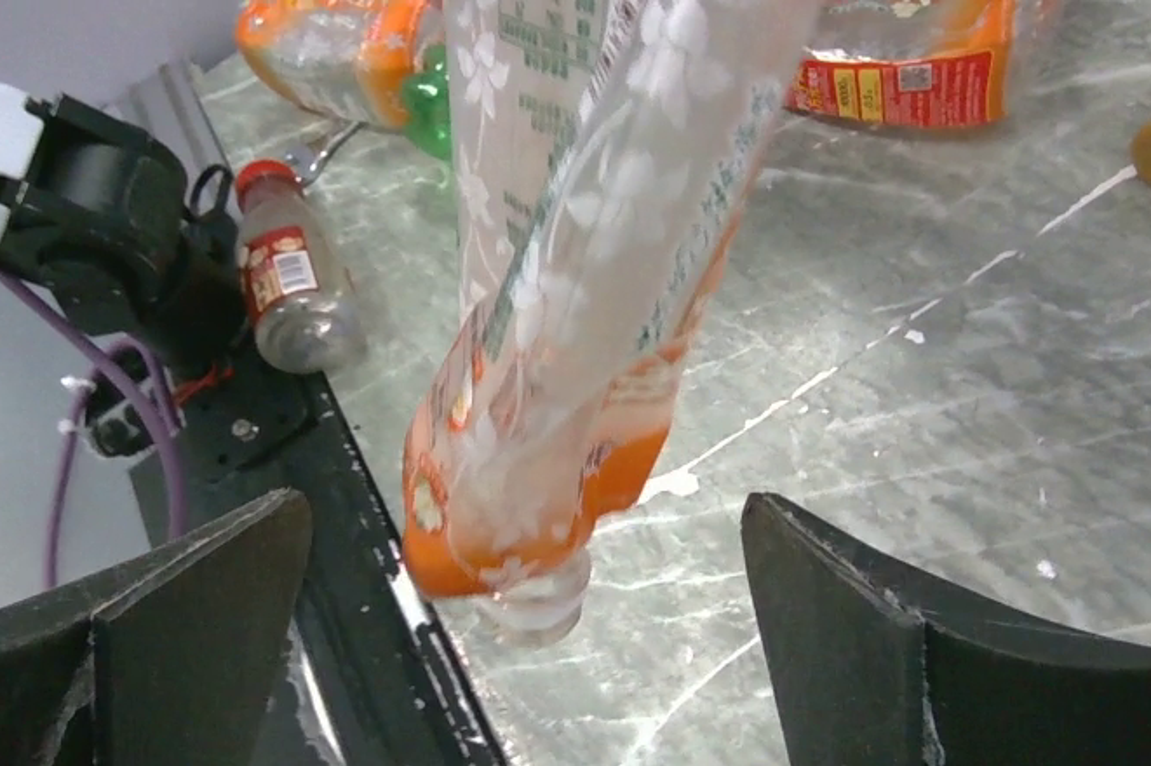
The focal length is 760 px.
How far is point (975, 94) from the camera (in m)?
0.347
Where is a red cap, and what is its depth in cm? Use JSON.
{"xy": [262, 169], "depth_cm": 46.6}
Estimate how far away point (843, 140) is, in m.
0.399
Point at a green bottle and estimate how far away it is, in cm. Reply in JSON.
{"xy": [425, 86], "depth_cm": 42.0}
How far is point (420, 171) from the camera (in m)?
0.480
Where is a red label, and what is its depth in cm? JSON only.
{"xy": [908, 94], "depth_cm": 35.9}
